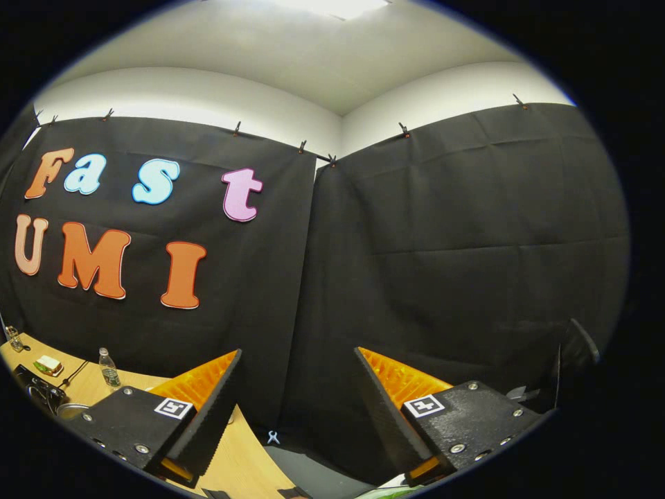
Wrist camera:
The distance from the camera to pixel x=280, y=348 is 85 centimeters.
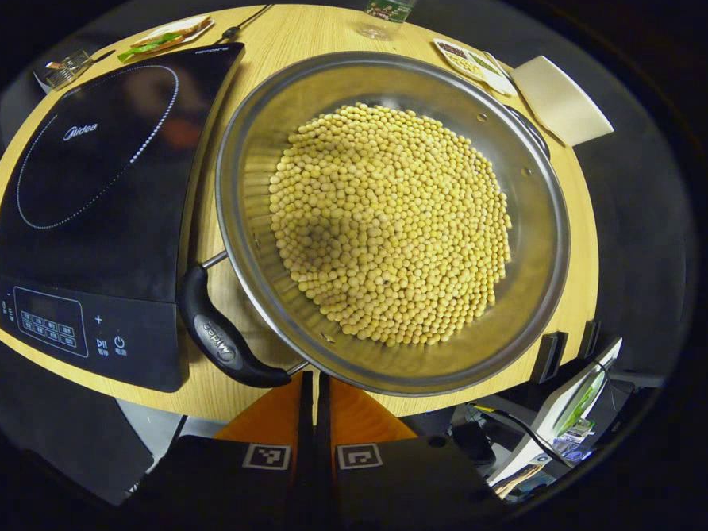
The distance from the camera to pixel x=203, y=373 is 15 centimeters.
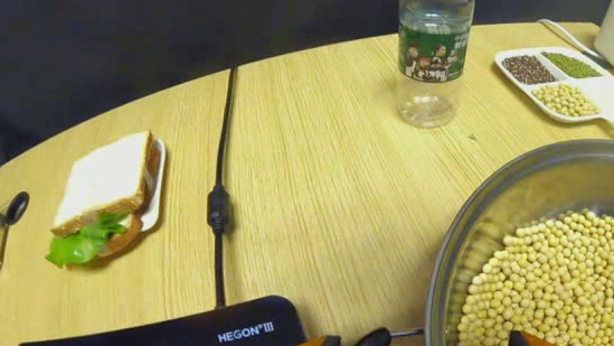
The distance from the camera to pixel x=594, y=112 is 27 centimeters.
